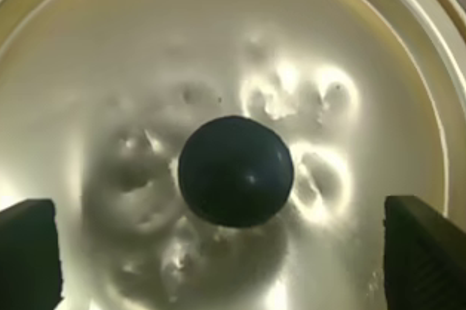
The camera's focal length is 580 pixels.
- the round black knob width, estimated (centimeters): 2.7
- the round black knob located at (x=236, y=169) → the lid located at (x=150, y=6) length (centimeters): 5.8
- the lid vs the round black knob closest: round black knob
